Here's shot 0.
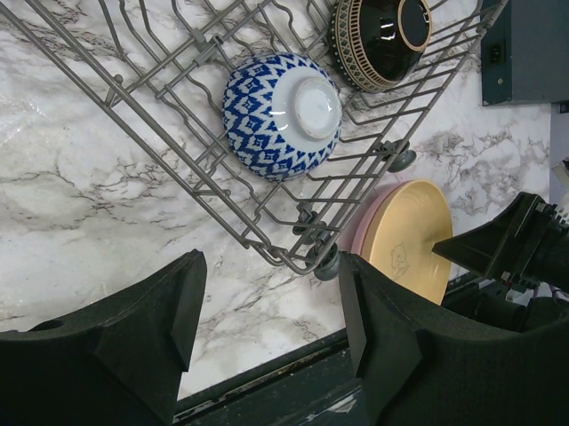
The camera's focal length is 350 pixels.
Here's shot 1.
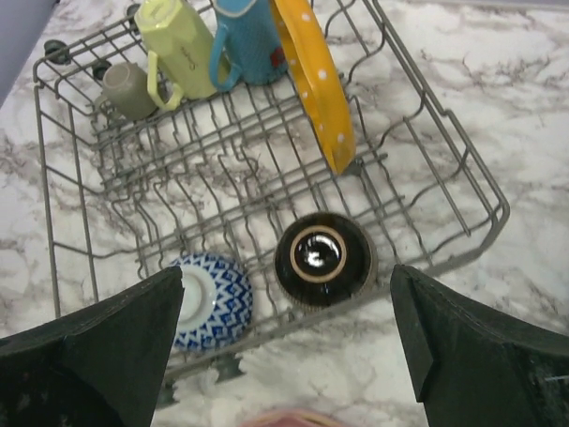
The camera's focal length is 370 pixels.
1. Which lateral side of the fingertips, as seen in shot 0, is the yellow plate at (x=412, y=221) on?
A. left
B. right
B
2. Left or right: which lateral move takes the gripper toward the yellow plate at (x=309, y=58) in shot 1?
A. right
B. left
A
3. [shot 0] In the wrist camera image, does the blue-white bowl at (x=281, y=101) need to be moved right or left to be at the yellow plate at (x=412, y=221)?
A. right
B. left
A
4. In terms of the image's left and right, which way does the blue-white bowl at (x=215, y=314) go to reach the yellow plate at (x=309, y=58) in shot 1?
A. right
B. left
A
